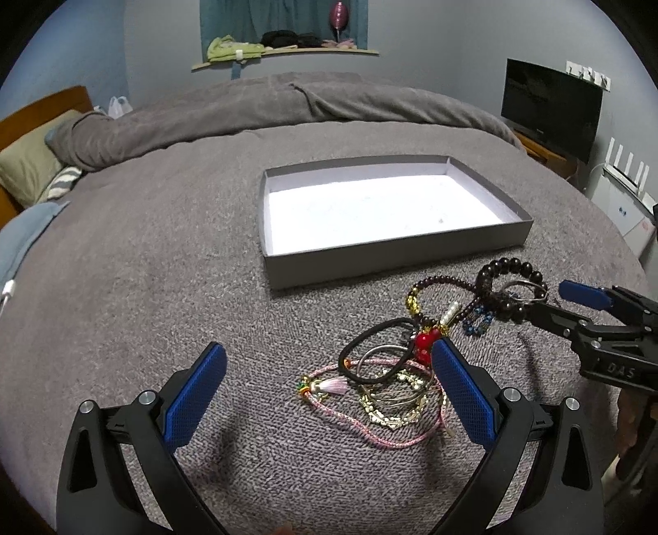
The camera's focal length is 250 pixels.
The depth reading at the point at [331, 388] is fourteen centimetres.
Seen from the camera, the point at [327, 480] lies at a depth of ten centimetres.
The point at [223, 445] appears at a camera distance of eleven centimetres.
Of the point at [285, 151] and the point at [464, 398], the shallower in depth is the point at [464, 398].
